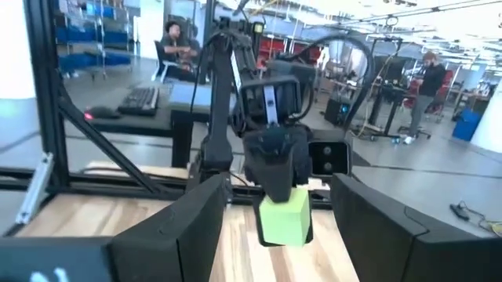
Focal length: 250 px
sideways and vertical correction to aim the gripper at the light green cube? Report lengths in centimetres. right by 1.0, down by 5.2
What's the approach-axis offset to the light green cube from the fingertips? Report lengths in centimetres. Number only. 4.9
